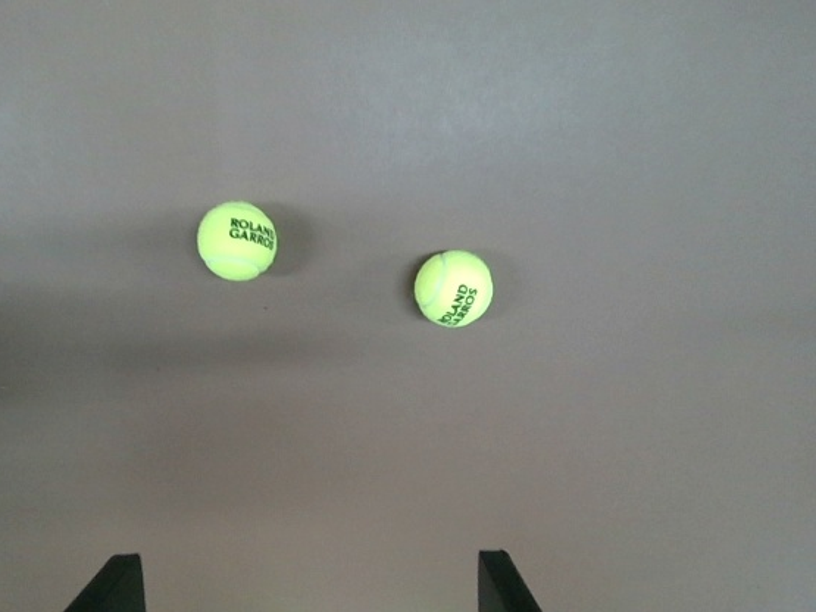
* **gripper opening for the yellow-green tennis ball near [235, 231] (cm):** 7
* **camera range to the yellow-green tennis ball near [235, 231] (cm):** 47
